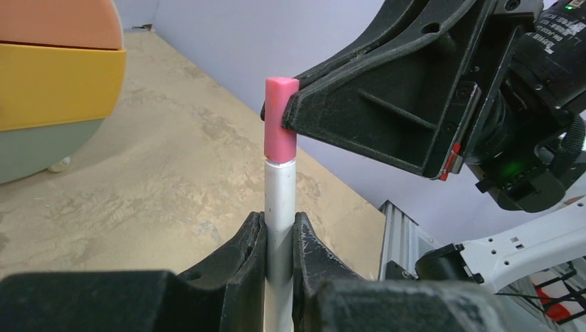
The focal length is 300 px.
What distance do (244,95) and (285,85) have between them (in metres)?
0.646

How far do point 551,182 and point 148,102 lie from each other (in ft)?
1.813

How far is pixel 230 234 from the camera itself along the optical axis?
1.380ft

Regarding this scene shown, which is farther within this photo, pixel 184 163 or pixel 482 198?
pixel 482 198

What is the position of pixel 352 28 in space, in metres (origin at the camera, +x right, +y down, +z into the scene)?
(0.109, -0.278, 0.588)

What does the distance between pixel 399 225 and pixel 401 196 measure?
7.3cm

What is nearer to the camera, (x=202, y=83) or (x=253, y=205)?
(x=253, y=205)

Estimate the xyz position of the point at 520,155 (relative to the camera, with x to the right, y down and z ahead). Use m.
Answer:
(0.170, -0.010, 0.223)

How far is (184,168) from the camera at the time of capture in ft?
1.500

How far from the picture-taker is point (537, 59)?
0.600ft

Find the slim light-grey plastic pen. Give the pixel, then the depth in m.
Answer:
(281,197), 0.116 m

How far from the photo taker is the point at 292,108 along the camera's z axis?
10.6cm

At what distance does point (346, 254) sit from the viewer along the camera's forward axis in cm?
52.7

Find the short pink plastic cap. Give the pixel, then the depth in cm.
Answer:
[281,124], 10.9 cm

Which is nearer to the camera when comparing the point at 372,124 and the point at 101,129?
the point at 372,124

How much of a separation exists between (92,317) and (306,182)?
585 mm

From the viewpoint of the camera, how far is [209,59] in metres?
0.715

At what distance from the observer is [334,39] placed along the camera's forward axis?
0.608 m

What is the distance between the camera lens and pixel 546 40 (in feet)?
0.593
